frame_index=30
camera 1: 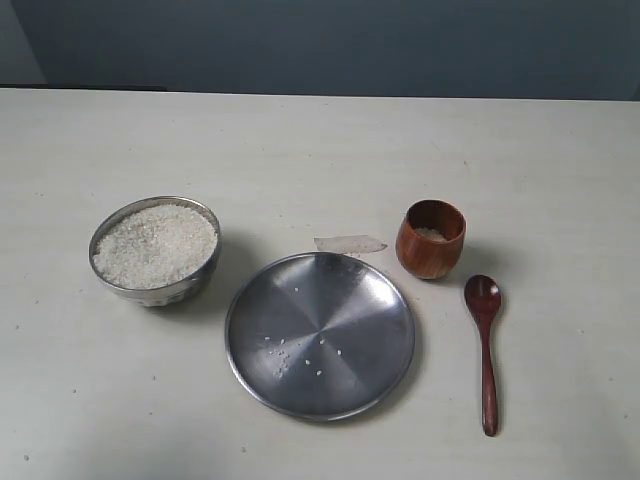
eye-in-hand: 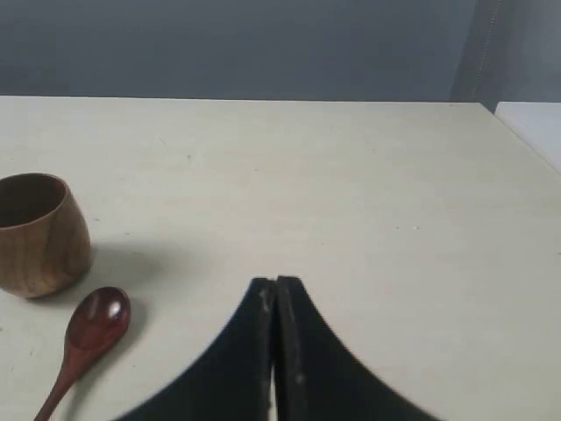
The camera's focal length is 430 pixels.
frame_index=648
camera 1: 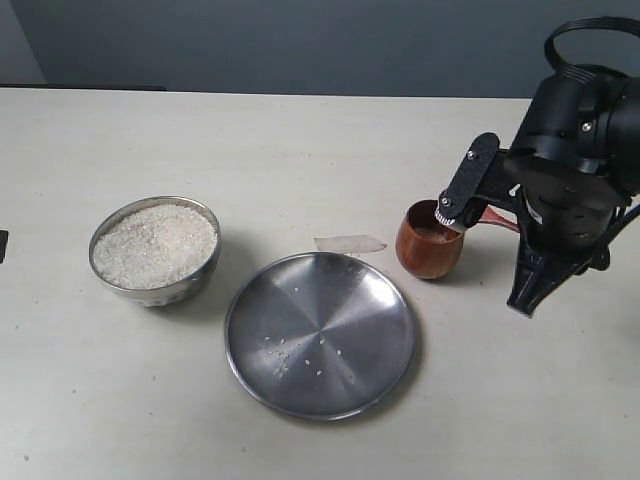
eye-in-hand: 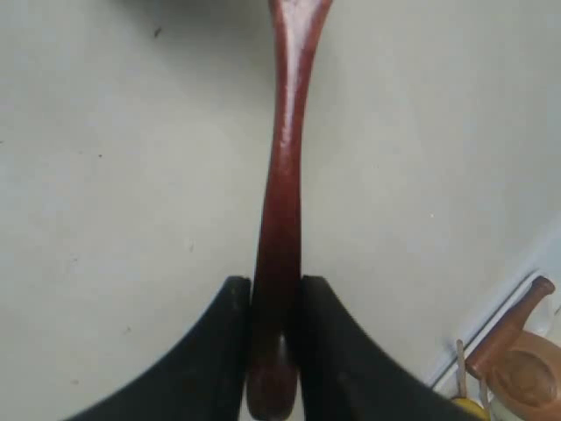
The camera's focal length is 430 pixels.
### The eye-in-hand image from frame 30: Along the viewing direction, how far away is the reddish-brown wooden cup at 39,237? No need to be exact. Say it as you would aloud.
thirty centimetres

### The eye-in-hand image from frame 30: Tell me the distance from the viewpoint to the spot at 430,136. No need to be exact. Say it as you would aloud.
fifty-nine centimetres

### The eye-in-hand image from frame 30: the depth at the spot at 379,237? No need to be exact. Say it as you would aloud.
forty-one centimetres

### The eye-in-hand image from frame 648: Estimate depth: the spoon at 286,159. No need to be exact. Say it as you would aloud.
eleven centimetres

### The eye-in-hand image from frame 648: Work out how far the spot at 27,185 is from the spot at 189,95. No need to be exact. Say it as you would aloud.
eight centimetres

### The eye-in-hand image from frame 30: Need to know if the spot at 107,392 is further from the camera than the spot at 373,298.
nope

